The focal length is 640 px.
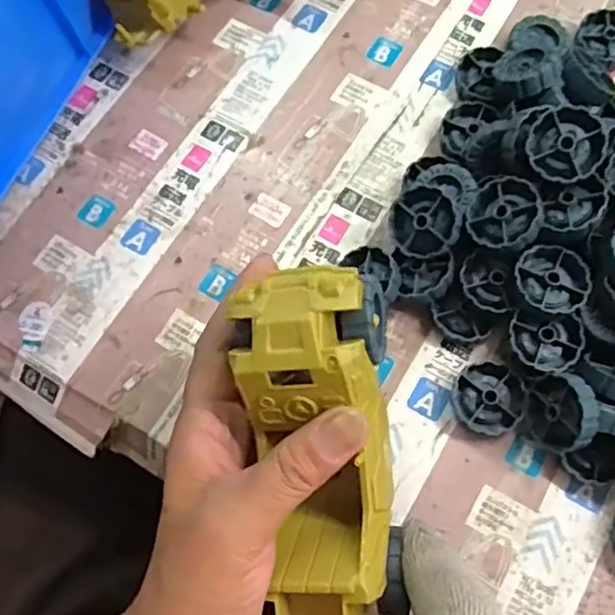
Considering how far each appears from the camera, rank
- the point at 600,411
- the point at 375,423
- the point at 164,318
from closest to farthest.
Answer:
the point at 375,423
the point at 600,411
the point at 164,318

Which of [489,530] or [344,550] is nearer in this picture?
[344,550]

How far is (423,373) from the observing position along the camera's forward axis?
356 mm

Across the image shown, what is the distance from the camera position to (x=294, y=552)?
260 millimetres

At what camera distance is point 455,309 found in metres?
0.357

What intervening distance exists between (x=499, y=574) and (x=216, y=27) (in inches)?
15.40

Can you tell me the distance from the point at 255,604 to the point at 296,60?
0.340 meters

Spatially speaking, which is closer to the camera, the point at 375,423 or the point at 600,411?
the point at 375,423

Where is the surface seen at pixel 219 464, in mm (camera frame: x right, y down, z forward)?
(-35, 63, 259)

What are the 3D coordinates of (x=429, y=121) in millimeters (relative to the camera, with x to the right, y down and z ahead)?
(78, -118, 408)

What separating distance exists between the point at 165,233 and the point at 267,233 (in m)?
0.064

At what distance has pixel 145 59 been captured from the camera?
0.450m

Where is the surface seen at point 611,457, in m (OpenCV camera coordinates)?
(0.158, 0.078, 0.320)

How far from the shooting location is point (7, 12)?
0.380m

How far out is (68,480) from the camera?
1.471 feet

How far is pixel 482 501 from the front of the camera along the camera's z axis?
1.087ft

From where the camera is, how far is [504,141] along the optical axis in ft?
1.140

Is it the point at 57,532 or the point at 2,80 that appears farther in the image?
the point at 57,532

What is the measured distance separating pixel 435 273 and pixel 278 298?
5.25 inches

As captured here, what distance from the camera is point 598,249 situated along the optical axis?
0.335 m

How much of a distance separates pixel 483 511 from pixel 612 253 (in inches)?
5.91

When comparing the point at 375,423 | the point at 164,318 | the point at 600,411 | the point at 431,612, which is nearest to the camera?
the point at 431,612

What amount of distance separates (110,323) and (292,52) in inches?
8.54
